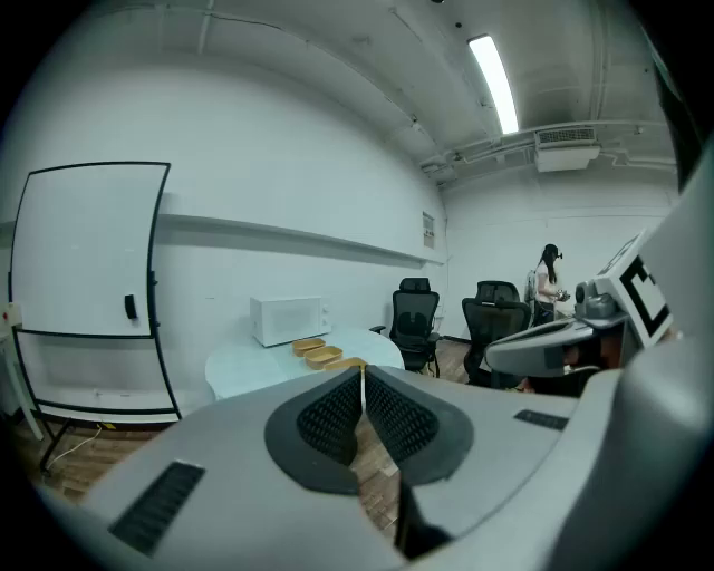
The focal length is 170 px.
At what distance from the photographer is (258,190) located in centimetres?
95.5

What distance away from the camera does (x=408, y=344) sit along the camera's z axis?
5.238 ft

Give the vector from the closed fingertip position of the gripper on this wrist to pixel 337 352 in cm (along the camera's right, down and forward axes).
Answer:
(-10.9, 27.8, 65.8)

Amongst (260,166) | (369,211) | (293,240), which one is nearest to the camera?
(260,166)

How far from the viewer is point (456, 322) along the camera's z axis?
2.759 m

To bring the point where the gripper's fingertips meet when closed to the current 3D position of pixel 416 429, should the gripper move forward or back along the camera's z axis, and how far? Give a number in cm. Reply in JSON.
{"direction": "back", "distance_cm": 5.4}

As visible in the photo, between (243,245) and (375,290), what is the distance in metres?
1.372

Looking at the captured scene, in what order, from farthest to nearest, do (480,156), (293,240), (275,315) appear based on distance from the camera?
(480,156), (293,240), (275,315)

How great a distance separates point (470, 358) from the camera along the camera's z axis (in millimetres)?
1182

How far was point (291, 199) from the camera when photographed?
111.9cm

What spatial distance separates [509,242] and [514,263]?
0.359 m

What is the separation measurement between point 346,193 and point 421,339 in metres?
1.596

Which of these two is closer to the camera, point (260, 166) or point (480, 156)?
point (260, 166)

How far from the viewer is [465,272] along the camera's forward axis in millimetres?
2695

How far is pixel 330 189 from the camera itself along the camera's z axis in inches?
52.61

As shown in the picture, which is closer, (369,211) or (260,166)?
(260,166)

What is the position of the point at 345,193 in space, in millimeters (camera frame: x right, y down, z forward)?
(-123, -835, 1437)

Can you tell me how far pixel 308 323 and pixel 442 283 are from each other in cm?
264.9

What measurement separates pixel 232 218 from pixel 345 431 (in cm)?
121.3

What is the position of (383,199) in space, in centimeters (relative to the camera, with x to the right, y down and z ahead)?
(28.0, -96.8, 178.5)

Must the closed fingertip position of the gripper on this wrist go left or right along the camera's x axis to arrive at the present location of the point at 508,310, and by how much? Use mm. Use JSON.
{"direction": "right", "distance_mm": 942}

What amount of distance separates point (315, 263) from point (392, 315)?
1.217 meters

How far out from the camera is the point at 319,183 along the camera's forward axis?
4.144 feet

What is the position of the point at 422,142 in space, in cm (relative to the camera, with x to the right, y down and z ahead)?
(90.5, -202.3, 189.1)

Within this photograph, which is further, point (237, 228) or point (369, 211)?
point (369, 211)

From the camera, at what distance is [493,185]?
7.397 feet

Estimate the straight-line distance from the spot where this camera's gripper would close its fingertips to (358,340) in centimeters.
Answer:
94.9
